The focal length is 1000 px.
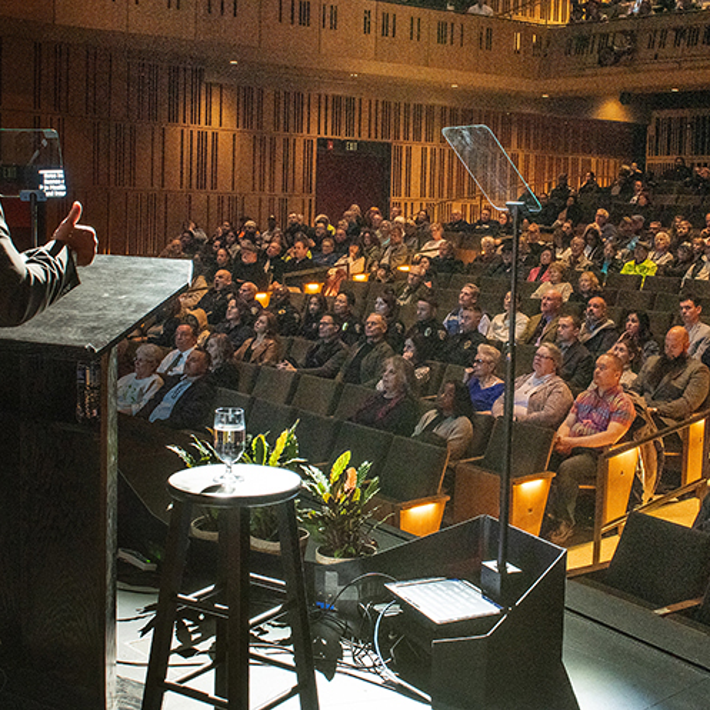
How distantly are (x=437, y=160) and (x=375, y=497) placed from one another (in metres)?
10.6

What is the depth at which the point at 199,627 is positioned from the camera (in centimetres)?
213

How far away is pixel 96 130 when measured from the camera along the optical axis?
1093 centimetres

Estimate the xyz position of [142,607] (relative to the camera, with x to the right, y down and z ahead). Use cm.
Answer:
(-47, 56, 223)

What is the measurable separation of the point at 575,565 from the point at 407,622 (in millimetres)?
1947

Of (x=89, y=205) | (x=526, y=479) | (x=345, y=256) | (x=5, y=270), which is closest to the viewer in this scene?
(x=5, y=270)

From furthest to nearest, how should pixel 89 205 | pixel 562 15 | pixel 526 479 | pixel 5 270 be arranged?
pixel 562 15 > pixel 89 205 > pixel 526 479 > pixel 5 270

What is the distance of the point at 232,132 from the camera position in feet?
39.2

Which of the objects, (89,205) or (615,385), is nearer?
(615,385)

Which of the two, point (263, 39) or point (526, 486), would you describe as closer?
point (526, 486)

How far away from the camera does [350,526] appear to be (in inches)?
88.9

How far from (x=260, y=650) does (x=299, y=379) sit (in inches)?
114

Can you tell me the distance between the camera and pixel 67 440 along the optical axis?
5.49 feet

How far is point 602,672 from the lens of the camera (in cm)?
206

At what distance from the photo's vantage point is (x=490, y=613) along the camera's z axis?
206 cm

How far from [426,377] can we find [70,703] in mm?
3360

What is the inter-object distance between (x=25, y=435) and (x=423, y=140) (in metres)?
12.3

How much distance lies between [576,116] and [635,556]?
453 inches

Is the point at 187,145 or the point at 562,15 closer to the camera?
the point at 187,145

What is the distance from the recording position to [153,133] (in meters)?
11.3

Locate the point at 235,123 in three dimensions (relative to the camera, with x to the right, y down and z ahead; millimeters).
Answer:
(-1464, -2824, 11969)

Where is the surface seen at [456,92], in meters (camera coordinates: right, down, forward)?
(1.28, -3.32, 12.41)

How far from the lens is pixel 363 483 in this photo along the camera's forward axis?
244cm
